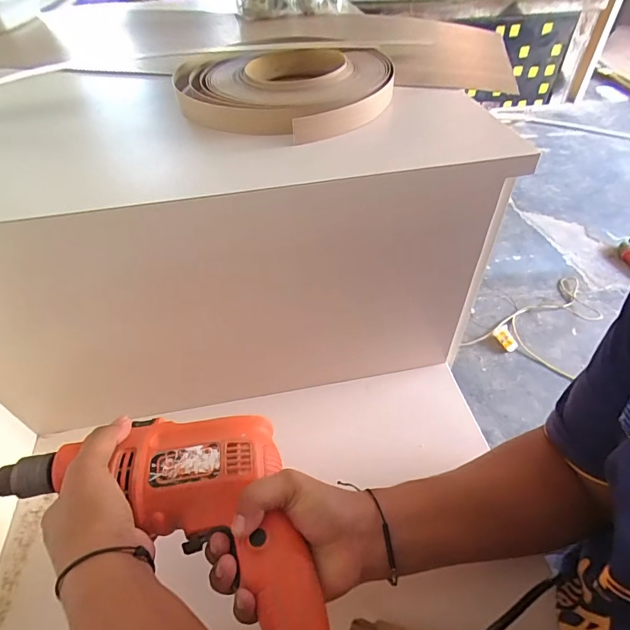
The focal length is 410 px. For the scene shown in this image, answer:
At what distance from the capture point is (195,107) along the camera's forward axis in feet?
1.259

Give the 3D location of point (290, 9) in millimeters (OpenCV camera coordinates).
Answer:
(-41, -507, 672)

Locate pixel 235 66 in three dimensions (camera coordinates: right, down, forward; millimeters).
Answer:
(-88, -274, 448)

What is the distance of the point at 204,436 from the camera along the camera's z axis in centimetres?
33.0

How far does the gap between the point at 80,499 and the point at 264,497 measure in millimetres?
122

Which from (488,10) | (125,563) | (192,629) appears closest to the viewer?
(192,629)

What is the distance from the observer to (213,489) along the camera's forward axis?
11.99 inches

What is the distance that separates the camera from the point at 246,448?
0.325 m

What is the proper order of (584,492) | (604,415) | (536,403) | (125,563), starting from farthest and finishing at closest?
(536,403) > (584,492) > (604,415) > (125,563)

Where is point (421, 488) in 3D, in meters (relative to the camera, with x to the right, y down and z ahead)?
(0.089, 0.144, 0.337)

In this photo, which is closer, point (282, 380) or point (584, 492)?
point (584, 492)

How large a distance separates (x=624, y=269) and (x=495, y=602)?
1.930m

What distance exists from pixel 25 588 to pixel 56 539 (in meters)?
0.187

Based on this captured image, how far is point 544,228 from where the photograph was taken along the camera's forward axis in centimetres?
203.1

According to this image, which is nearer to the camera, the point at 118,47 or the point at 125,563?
the point at 125,563

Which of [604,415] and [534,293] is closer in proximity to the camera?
[604,415]

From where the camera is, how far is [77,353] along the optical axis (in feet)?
1.345

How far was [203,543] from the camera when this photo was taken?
309 mm

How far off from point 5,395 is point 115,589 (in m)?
0.282

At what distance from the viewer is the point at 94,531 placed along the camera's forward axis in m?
0.262

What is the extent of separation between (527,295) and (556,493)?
5.356 feet

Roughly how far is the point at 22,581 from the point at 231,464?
0.250 m

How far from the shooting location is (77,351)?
40.8cm
